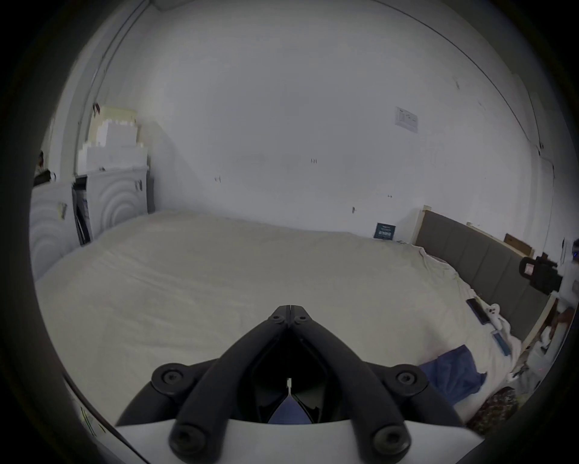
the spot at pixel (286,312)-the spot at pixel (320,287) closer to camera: The spot at pixel (286,312).
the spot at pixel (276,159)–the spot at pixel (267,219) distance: 41.6 cm.
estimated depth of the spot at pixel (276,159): 106.1 cm.
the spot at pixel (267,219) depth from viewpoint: 118.9 cm.
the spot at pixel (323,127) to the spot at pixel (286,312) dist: 117.7 cm.
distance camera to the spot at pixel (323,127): 98.3 cm.
